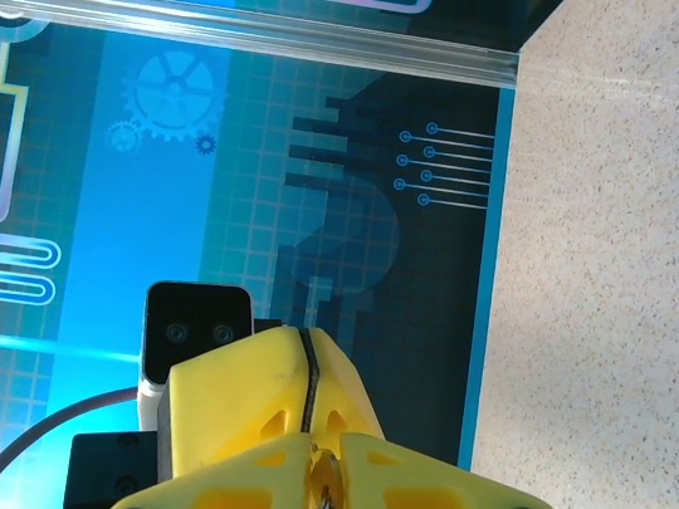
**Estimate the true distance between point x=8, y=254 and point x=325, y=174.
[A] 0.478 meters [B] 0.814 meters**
A

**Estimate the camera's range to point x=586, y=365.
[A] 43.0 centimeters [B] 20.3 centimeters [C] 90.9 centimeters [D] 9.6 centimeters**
A

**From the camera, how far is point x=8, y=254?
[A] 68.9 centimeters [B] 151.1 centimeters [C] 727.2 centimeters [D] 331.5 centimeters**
A

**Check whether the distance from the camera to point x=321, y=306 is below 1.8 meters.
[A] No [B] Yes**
B

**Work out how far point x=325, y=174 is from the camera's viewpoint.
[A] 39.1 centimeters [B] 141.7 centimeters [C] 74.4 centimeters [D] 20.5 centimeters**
C

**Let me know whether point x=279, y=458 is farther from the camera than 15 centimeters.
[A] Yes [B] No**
B

